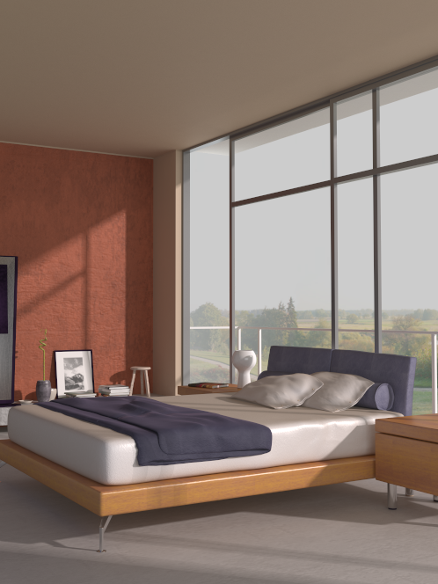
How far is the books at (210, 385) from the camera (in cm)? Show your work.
Edges: (187, 385), (229, 385)
Real span ~ 38.8 cm
Apparent span = 229 - 187 = 42 px
Focal length ~ 780 px
Distance = focal length * real span / apparent span = 780 * 38.8 / 42 = 720.6 cm
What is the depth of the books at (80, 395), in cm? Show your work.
Edges: (64, 395), (96, 395)
Real span ~ 34.9 cm
Apparent span = 96 - 64 = 32 px
Distance = focal length * real span / apparent span = 780 * 34.9 / 32 = 850.7 cm
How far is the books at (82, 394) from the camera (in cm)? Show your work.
Edges: (64, 394), (96, 395)
Real span ~ 35.7 cm
Apparent span = sqrt((96 - 64)**2 + (395 - 394)**2) = 32 px
Distance = focal length * real span / apparent span = 780 * 35.7 / 32 = 870.2 cm
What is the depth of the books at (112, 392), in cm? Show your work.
Edges: (98, 391), (129, 393)
Real span ~ 34.9 cm
Apparent span = sqrt((129 - 98)**2 + (393 - 391)**2) = 31 px
Distance = focal length * real span / apparent span = 780 * 34.9 / 31 = 878.1 cm
